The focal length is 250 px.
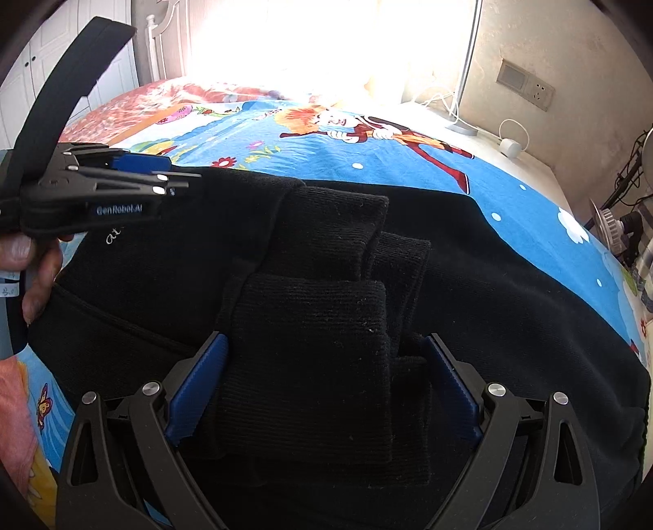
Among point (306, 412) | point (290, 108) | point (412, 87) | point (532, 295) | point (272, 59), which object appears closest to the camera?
point (306, 412)

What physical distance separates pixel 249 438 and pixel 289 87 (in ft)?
1.972

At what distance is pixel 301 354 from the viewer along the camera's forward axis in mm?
97

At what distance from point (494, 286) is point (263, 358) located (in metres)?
0.146

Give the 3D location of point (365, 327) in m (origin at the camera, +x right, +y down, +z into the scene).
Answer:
(0.015, 0.023, 0.100)

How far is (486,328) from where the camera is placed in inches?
4.96

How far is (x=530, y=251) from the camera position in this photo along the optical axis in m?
0.203

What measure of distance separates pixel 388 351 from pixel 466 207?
0.464 ft

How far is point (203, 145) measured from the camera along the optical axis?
1.010ft

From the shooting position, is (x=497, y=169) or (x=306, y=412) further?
(x=497, y=169)

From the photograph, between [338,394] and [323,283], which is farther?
[323,283]

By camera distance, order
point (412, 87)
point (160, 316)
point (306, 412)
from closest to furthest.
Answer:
point (306, 412), point (160, 316), point (412, 87)

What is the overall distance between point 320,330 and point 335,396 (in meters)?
0.028

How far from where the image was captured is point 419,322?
0.130 metres

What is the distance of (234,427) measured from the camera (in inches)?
3.19

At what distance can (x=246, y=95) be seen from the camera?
0.450m

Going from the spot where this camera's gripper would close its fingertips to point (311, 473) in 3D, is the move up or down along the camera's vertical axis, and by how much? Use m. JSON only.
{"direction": "down", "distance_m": 0.044}

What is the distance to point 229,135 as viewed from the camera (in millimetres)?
321

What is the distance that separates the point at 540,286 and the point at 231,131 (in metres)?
0.440

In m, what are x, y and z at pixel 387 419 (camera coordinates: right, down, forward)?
(0.023, 0.058, 0.084)

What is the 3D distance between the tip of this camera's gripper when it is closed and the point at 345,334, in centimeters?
3.3

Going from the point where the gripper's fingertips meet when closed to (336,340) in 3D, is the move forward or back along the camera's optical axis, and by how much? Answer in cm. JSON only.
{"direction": "back", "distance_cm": 3.1}

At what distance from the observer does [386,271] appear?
0.421 feet

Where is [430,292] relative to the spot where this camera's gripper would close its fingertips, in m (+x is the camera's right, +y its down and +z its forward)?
(0.059, -0.024, 0.012)

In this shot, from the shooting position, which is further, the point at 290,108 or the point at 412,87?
the point at 412,87

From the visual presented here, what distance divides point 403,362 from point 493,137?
2.281 ft

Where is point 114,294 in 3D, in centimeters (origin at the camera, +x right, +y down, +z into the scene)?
(-13.5, 1.5, 11.6)
